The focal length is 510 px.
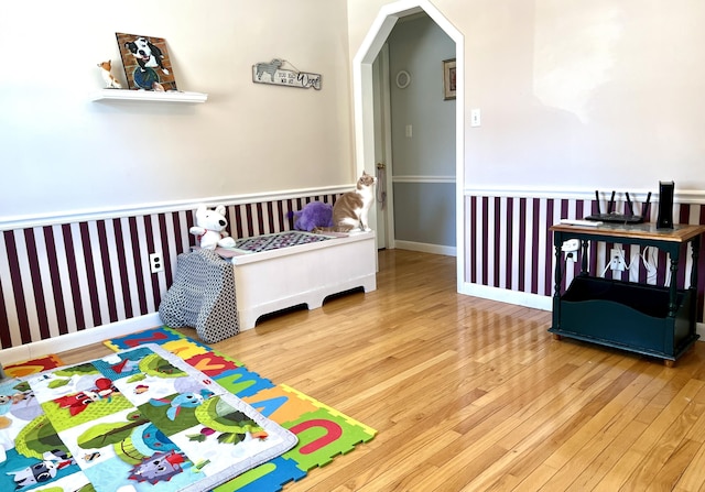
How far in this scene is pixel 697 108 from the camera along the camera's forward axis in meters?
2.46

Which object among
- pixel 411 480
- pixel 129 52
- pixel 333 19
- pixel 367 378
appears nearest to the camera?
pixel 411 480

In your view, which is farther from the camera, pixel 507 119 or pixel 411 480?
pixel 507 119

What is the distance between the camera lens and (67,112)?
273cm

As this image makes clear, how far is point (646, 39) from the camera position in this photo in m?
2.58

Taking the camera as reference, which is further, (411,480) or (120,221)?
(120,221)

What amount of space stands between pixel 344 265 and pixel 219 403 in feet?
5.39

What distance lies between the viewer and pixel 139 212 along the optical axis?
3.02m

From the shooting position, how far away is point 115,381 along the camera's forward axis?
2334 mm

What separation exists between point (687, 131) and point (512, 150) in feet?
3.11

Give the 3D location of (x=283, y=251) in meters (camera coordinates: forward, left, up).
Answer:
(3.19, 0.43, -0.03)

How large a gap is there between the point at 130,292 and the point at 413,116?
3122 mm

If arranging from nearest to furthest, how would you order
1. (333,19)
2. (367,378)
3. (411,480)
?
(411,480)
(367,378)
(333,19)

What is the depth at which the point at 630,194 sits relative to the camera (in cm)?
273

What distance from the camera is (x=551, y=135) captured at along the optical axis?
3004 mm

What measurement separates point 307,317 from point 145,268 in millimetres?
1042

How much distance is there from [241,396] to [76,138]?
67.7 inches

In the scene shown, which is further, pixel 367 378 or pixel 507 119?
pixel 507 119

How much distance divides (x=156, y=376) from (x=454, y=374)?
1.39 meters

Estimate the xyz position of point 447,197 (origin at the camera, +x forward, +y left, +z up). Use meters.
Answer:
(4.82, -0.91, 0.46)

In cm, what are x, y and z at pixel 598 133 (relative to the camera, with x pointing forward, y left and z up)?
(281, -136, 62)

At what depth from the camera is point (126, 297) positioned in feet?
9.98

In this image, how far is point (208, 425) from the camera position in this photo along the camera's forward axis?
1.93 m
